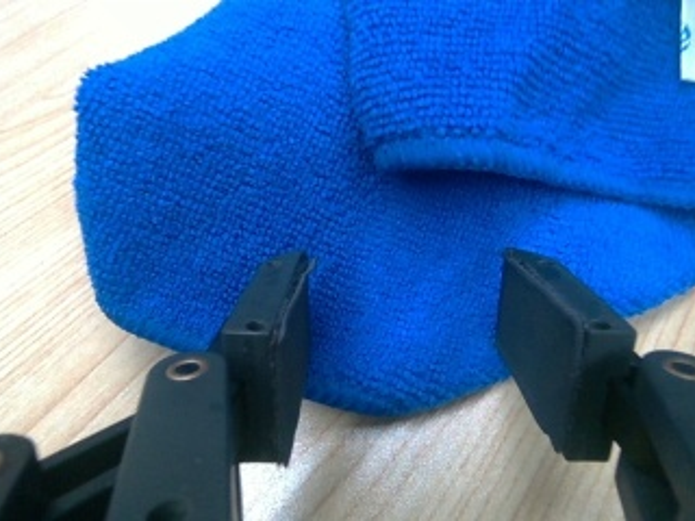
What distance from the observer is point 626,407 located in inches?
2.47

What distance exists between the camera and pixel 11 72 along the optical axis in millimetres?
182

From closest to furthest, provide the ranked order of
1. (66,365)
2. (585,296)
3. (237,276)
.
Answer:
(585,296)
(237,276)
(66,365)

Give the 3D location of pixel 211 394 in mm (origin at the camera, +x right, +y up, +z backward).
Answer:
(-18, -17, -61)

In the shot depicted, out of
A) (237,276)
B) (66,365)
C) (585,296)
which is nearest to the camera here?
(585,296)

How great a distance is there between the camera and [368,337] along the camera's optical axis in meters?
0.11

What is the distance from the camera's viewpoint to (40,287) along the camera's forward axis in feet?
0.45

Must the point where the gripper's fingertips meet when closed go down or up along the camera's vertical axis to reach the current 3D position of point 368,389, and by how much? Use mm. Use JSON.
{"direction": "down", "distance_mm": 21}

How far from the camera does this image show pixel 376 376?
0.10 meters

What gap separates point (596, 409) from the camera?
0.07 meters

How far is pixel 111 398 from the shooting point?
0.389 ft

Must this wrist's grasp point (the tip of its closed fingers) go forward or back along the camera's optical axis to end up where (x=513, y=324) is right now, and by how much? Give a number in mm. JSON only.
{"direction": "back", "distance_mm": 26}

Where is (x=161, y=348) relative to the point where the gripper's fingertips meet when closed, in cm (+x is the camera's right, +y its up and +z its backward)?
(-6.0, -1.5, -1.0)

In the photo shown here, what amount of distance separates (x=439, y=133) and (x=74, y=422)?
111 millimetres

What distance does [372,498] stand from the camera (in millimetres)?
102

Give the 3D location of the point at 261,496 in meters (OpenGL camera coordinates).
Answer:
(-0.019, -0.052, -0.104)

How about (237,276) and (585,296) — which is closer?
(585,296)

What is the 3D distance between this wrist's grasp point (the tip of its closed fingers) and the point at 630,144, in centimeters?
7.0

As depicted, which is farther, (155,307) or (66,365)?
(66,365)

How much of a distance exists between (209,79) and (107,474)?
0.256ft

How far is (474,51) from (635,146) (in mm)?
49

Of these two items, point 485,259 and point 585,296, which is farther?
point 485,259

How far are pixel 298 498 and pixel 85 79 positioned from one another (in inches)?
4.02

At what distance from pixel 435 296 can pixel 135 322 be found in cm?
6.6

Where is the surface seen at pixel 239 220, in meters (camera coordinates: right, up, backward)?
(-0.024, 0.009, -0.106)

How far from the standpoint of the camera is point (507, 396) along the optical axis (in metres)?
0.11

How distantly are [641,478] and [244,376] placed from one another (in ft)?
0.18
